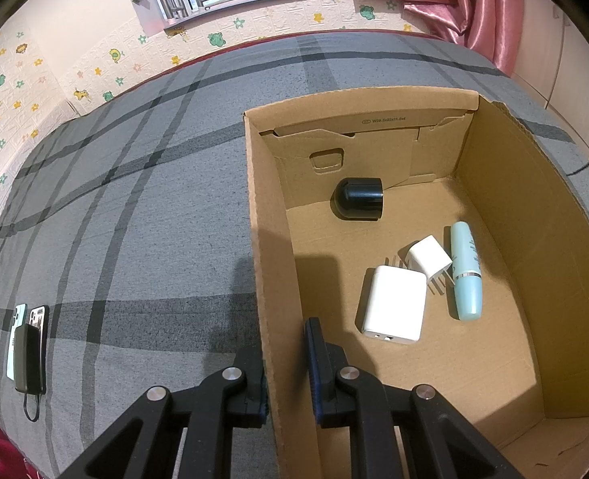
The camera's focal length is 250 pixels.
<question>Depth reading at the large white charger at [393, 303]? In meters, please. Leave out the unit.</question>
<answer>0.158</answer>
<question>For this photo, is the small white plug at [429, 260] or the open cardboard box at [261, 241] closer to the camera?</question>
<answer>open cardboard box</answer>
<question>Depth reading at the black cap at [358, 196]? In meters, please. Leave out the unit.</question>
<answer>0.205</answer>
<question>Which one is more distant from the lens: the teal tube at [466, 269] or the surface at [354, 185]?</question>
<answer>surface at [354, 185]</answer>
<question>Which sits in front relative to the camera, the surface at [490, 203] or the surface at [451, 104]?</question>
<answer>surface at [451, 104]</answer>
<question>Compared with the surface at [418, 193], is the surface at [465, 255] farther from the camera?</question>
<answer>nope</answer>
